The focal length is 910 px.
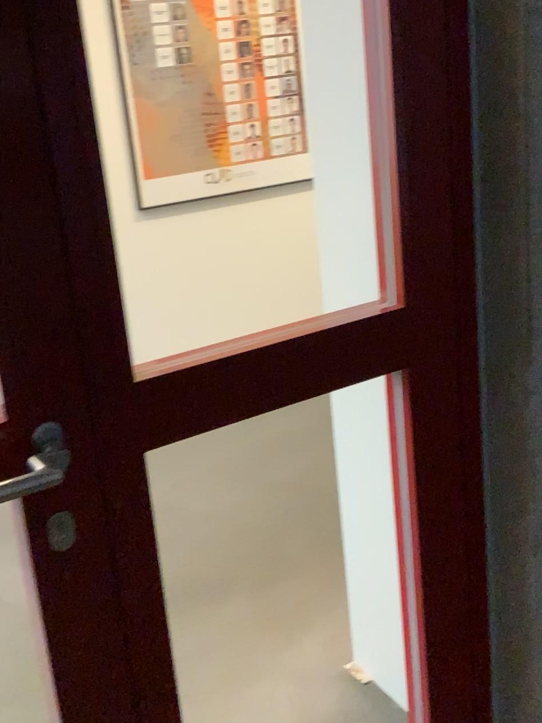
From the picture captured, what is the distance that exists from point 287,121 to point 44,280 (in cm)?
343

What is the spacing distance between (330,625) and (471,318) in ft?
4.33

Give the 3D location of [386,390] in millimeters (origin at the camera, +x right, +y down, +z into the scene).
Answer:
(166, 42, 1320)

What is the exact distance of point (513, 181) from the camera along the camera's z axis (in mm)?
1237

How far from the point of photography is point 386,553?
6.11 feet

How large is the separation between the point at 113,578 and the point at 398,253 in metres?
0.56

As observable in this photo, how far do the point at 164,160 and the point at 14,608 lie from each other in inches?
79.4

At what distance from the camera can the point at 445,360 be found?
1332 millimetres

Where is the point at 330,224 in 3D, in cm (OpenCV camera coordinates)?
(12, -28, 184)

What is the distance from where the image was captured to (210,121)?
13.0 ft

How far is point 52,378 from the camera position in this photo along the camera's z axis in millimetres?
1026

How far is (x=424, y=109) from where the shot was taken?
3.92ft

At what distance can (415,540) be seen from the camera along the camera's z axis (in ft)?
4.48

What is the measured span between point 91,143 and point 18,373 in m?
0.26

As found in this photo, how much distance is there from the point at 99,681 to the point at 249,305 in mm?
3275

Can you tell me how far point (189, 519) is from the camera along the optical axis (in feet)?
9.97

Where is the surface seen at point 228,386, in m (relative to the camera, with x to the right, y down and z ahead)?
(-0.05, 0.03, 1.15)

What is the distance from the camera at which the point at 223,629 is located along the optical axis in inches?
96.6
